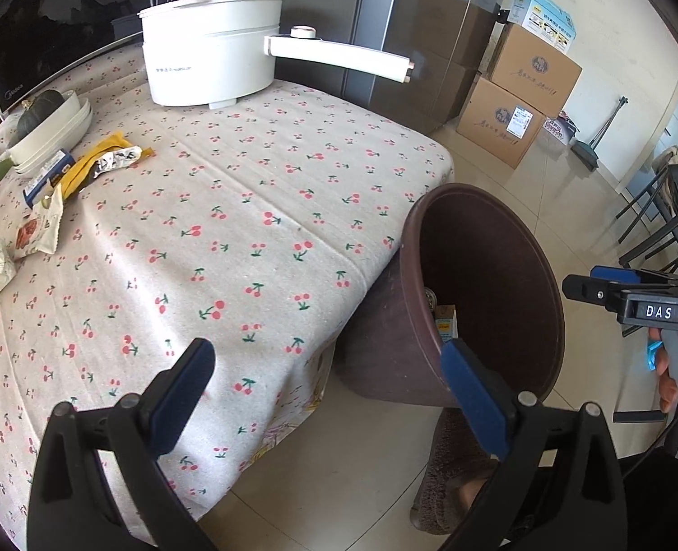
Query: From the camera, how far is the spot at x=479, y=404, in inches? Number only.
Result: 2.9
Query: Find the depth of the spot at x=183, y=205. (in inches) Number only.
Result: 8.4
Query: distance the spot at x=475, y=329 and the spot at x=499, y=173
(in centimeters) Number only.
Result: 83.0
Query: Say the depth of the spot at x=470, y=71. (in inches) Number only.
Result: 31.3
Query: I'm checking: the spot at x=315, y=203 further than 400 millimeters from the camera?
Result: No.
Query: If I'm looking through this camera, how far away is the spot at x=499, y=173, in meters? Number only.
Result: 0.928
